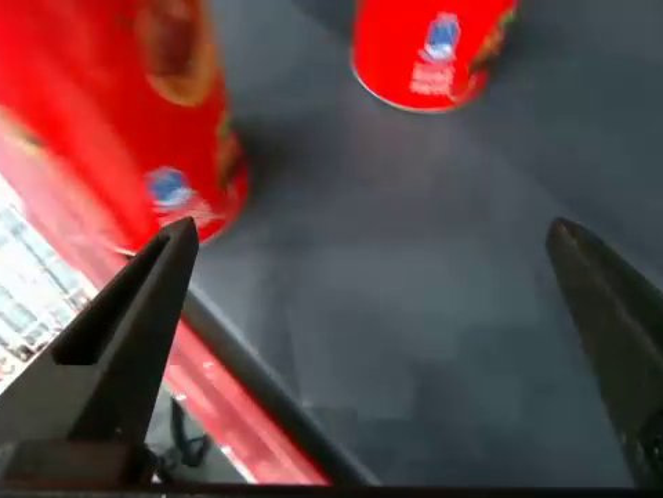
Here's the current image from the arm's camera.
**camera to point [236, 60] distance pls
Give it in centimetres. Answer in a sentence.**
In this image, the depth of point [236, 60] is roughly 22 cm.

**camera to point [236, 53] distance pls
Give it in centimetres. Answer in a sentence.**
In this image, the depth of point [236, 53] is roughly 22 cm.

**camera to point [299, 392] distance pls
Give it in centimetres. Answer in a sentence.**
In this image, the depth of point [299, 392] is roughly 16 cm.

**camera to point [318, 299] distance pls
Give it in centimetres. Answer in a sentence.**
In this image, the depth of point [318, 299] is roughly 18 cm.

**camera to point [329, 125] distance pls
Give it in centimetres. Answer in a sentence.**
In this image, the depth of point [329, 125] is roughly 21 cm.

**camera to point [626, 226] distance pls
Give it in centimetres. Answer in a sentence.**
In this image, the depth of point [626, 226] is roughly 19 cm.

